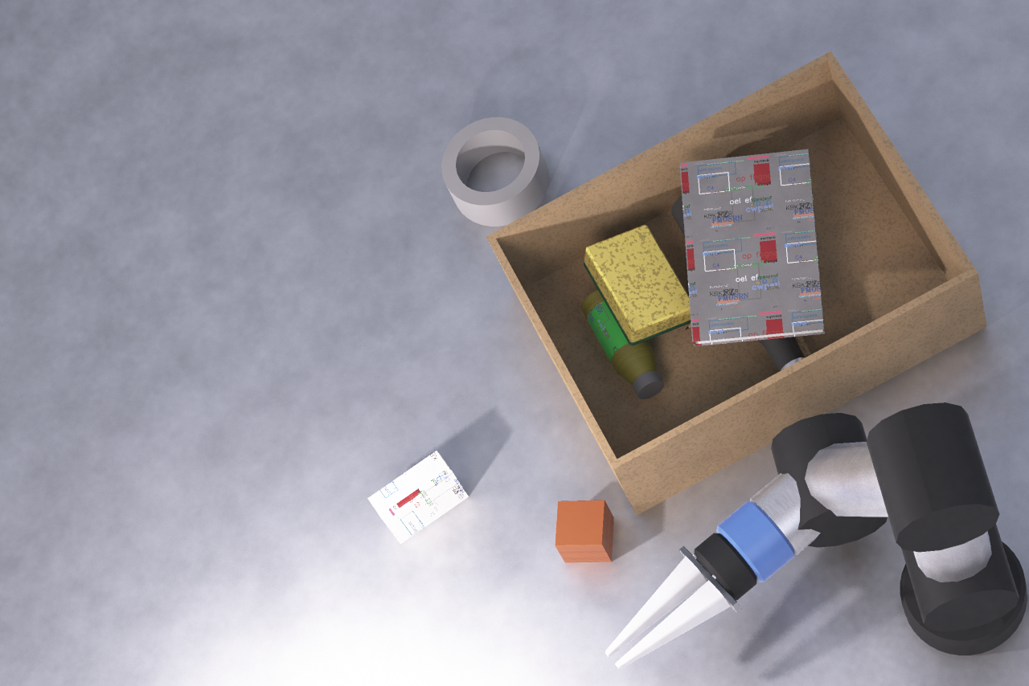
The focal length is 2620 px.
the block at (x=584, y=531) to the bottle at (x=621, y=352) straight line: 0.20 metres
range to the block at (x=584, y=531): 2.59 metres
lens-to-sponge at (x=637, y=284) distance: 2.67 metres
the bottle at (x=621, y=352) camera distance: 2.67 metres
